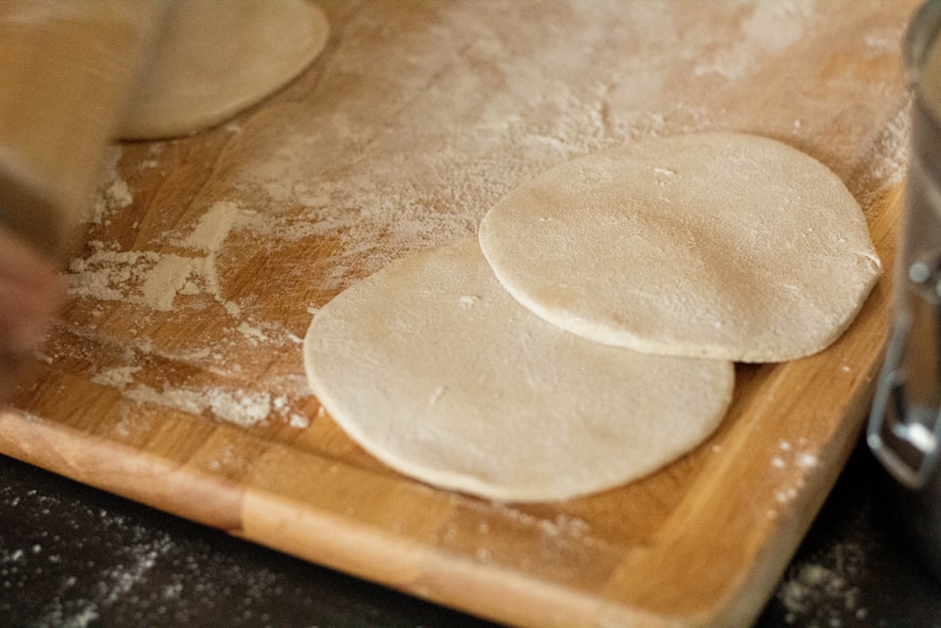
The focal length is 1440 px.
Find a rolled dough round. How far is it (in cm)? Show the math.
Location: (500, 384)
Edge pixels: (308, 339), (703, 437)
Size in pixels = sqrt((703 - 308)**2 + (437 - 339)**2) = 407 px
True size ~ 13.5 cm
Distance from the camera = focal length * true size / size in pixels = 1440 * 13.5 / 407 = 47.8 cm
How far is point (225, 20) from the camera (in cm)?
68.9
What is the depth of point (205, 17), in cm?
69.0
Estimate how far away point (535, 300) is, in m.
0.50
